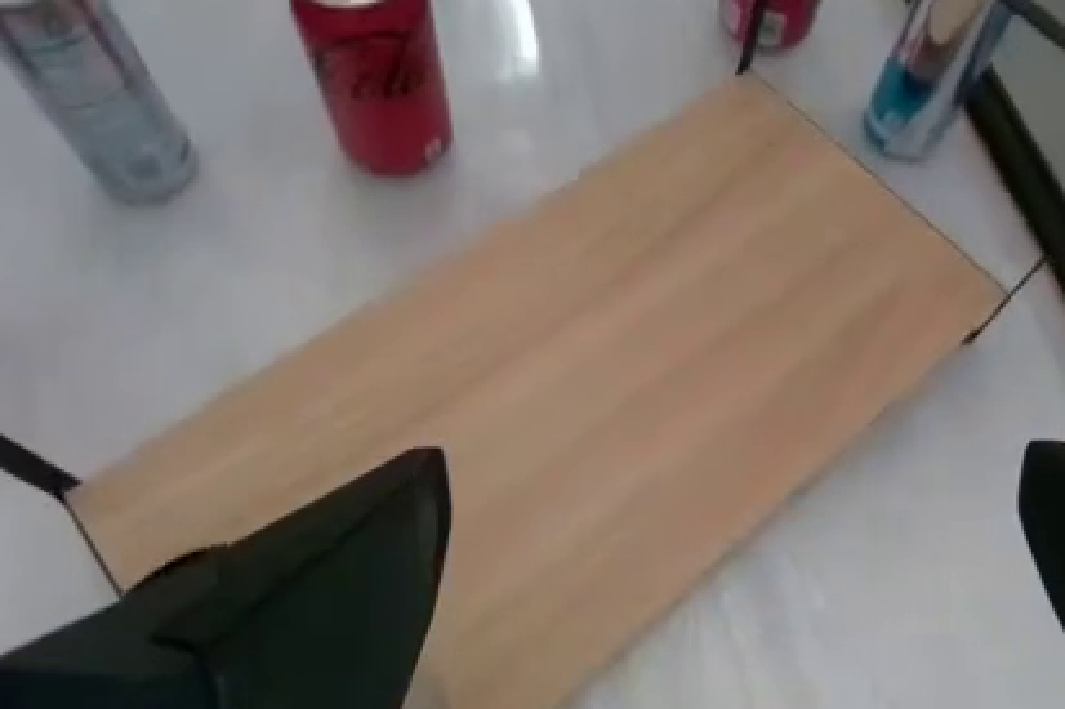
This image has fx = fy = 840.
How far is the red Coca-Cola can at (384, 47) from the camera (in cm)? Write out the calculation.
True span ≈ 6.3 cm
Opposite edges: (315, 71), (435, 31)
Span in pixels = √((435 − 315)² + (71 − 31)²) = 126 px
Depth = focal length × true span ÷ span in pixels = 840 × 6.3 ÷ 126 = 42.0 cm
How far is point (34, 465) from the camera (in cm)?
32.0
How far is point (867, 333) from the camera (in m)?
0.417
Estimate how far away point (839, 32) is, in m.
0.588
